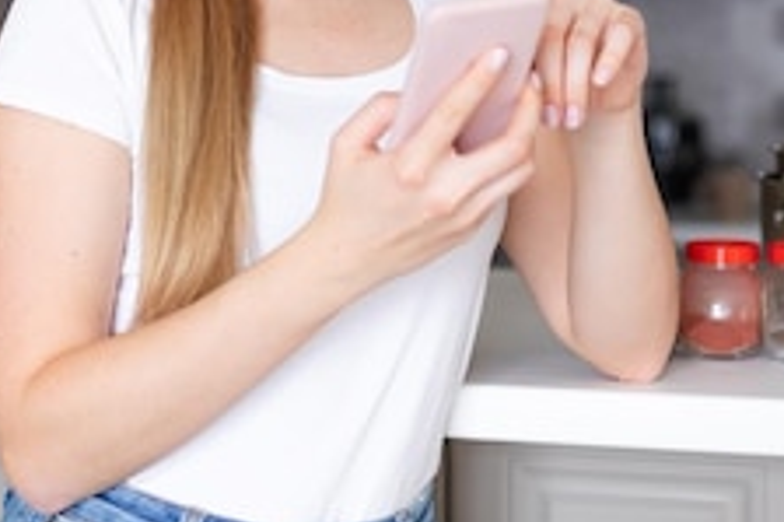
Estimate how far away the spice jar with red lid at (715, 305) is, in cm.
167.3
